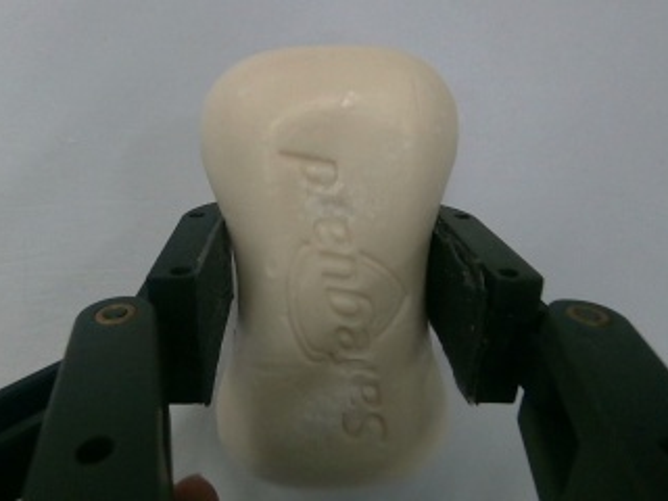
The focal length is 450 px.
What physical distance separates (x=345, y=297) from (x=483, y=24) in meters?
0.107

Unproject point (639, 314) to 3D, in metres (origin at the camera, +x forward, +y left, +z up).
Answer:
(0.138, -0.088, -0.019)

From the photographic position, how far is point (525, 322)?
0.078 metres

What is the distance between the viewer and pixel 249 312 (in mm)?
92

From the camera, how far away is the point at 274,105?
0.258 ft

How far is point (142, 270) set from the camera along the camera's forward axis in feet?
0.400

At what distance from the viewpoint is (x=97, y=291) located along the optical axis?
0.393 ft

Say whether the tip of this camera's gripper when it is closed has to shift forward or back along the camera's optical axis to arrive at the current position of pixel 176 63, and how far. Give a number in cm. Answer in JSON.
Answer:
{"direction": "forward", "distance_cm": 2.2}

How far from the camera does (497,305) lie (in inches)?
3.01

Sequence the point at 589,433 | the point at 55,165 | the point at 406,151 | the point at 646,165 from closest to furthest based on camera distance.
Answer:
1. the point at 589,433
2. the point at 406,151
3. the point at 55,165
4. the point at 646,165

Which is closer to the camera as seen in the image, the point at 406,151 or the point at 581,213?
the point at 406,151

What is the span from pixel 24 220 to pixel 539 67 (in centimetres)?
15.9

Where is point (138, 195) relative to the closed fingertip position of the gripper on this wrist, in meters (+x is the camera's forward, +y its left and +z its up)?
(0.016, 0.051, 0.011)

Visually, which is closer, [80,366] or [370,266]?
[80,366]

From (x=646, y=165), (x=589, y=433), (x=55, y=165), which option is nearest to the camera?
(x=589, y=433)

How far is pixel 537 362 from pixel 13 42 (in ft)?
0.516

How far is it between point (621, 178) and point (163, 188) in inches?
5.35

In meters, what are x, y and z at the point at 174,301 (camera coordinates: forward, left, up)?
(0.074, 0.027, -0.009)

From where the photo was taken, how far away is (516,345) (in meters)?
0.079

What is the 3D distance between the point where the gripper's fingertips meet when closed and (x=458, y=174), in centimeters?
5.3

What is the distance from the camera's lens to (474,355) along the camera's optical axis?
0.262ft

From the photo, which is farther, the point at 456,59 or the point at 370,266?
the point at 456,59

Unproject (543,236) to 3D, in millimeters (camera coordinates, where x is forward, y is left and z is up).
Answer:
(138, -61, 4)

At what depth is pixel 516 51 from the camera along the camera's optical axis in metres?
0.144

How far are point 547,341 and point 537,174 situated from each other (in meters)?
0.082

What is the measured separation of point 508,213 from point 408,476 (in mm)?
79

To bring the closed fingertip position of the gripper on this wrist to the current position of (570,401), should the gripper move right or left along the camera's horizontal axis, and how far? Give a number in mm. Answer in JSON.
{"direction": "right", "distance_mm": 36}
